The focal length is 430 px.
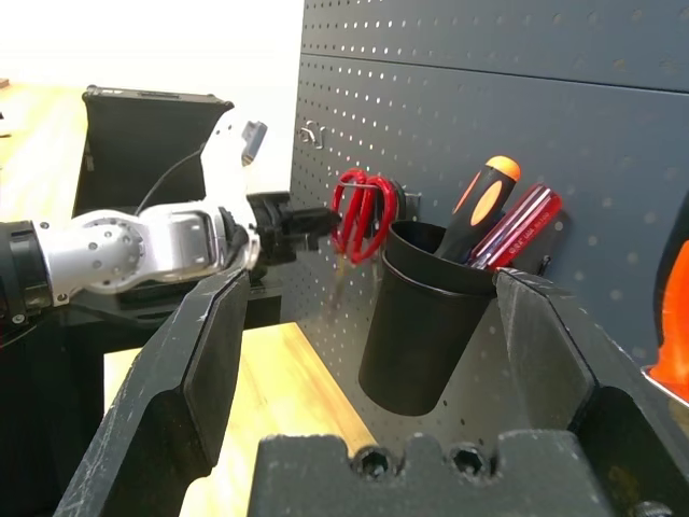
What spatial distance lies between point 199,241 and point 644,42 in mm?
296

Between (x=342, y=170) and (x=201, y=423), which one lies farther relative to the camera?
(x=342, y=170)

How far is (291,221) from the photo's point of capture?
37.5 centimetres

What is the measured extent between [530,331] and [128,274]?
260mm

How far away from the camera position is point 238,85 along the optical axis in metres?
1.400

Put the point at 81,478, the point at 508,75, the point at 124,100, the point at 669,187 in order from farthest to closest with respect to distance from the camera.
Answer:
the point at 124,100 → the point at 508,75 → the point at 669,187 → the point at 81,478

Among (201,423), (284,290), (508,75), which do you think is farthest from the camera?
(284,290)

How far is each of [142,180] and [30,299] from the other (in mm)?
1191

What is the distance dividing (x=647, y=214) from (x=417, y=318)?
137mm

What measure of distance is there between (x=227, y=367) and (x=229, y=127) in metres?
0.284

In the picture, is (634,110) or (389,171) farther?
(389,171)

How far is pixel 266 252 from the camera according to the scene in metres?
0.354

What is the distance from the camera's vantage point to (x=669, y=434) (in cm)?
6.6

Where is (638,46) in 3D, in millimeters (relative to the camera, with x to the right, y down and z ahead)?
(161, -112, 227)

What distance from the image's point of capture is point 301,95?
61.3 centimetres

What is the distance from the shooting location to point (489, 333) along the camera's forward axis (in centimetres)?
33.6

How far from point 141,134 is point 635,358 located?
54.02 inches

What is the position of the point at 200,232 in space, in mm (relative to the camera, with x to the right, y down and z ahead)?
(-101, -17, 308)

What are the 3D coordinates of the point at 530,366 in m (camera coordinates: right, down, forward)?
(0.045, 0.027, 0.100)

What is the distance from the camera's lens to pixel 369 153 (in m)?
0.467

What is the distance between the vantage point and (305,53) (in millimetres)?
588

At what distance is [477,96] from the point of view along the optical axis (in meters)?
0.324

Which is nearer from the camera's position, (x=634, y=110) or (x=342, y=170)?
(x=634, y=110)
